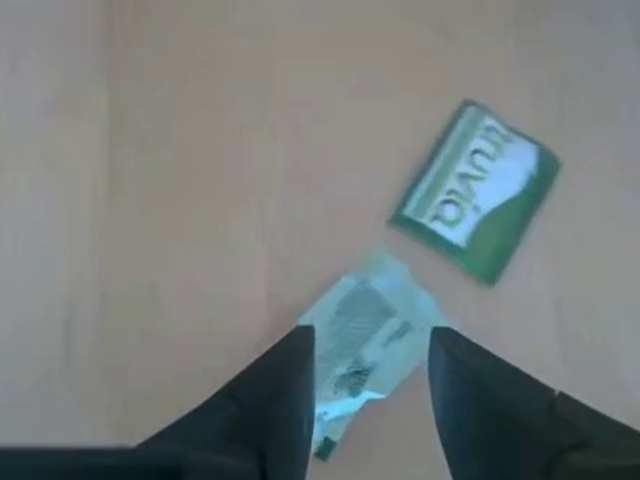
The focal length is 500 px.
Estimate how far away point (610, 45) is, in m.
0.18
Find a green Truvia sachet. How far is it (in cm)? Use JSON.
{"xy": [484, 181], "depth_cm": 16.2}
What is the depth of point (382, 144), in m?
0.16
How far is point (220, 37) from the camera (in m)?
0.16
